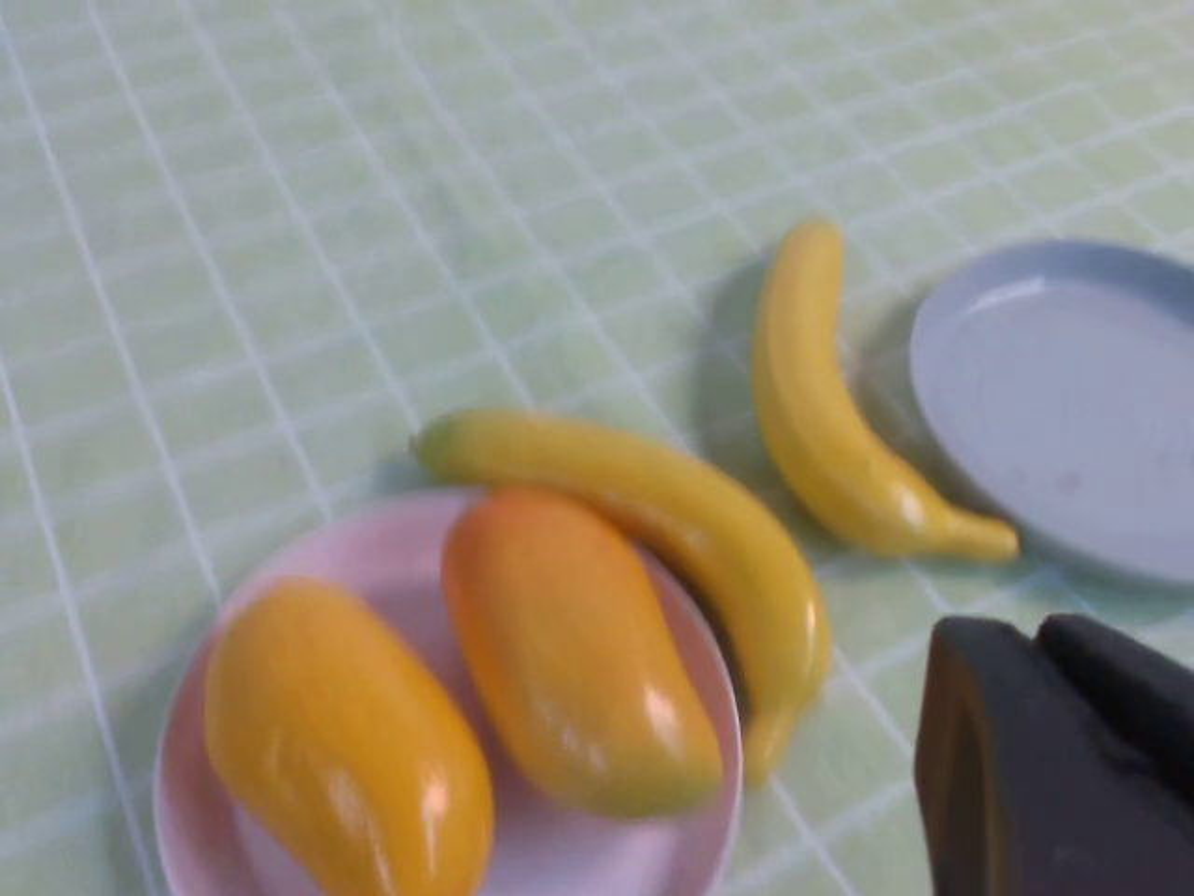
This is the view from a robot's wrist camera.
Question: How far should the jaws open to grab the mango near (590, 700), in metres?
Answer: It's about 0.063 m across.

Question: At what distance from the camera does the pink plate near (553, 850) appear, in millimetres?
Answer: Somewhere near 357 mm.

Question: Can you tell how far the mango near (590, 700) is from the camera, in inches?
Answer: Maybe 13.0 in.

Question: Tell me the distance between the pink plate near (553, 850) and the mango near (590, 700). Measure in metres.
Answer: About 0.061 m.

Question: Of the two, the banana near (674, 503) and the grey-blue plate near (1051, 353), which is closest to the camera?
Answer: The banana sits closer.

